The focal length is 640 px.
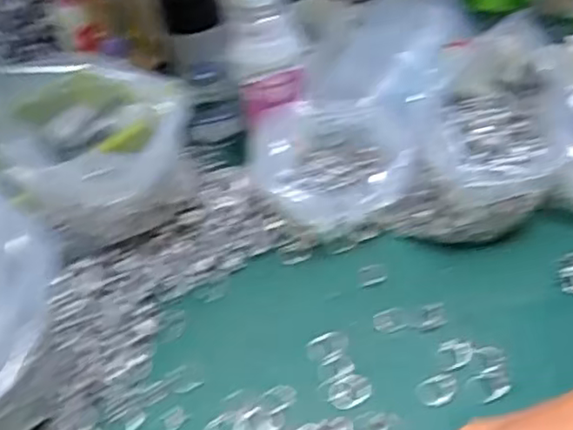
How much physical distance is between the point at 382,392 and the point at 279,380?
76 millimetres

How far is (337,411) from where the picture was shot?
0.45 metres

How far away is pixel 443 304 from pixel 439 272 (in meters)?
0.04

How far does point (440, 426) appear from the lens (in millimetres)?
438

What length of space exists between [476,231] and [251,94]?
244 mm

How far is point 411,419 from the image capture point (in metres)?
0.44

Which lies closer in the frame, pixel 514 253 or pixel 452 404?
pixel 452 404

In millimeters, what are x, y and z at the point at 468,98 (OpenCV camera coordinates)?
(168, -107, 601)

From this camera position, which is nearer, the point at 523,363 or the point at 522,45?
the point at 523,363

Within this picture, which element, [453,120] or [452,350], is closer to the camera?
[452,350]

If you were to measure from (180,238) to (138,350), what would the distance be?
119 millimetres

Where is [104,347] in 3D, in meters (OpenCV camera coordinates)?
(-0.142, 0.104, 0.496)

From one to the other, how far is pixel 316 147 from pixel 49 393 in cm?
32.3

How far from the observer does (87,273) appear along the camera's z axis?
0.52 m

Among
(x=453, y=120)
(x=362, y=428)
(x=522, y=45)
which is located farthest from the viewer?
(x=522, y=45)

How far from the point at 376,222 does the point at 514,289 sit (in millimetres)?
132

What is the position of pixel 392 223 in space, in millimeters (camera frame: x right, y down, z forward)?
(96, 8, 582)

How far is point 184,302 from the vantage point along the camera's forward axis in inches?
21.48

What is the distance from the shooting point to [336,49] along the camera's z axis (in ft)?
2.66

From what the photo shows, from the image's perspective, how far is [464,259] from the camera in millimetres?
548

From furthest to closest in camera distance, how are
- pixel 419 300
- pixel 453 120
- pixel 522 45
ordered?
pixel 522 45 → pixel 453 120 → pixel 419 300

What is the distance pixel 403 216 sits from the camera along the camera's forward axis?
575 millimetres

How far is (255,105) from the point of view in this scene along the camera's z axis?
2.077ft
